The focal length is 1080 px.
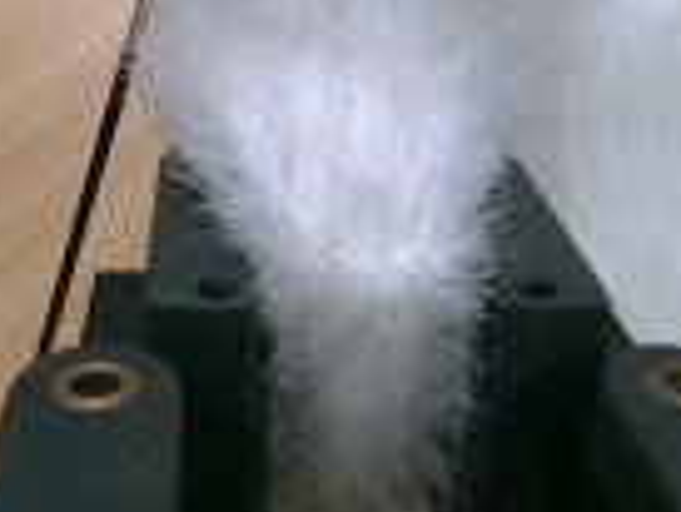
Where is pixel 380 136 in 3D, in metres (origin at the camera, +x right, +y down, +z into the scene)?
(0.003, -0.009, 0.084)

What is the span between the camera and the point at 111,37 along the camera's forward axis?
411 mm

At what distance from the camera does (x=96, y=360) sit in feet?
0.24

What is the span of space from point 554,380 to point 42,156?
0.32 meters

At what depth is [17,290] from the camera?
343 mm

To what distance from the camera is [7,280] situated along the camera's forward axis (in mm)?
344

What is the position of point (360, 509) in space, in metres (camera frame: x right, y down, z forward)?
(0.001, 0.021, 0.092)

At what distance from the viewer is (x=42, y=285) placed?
1.128ft

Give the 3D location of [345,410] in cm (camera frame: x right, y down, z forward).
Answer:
(0.0, 1.2, 8.6)

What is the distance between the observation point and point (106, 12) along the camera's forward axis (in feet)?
1.37

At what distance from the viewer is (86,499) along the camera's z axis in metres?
0.06

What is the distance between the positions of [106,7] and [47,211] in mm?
103

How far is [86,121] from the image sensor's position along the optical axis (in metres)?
0.39

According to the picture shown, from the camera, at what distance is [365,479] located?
0.294ft
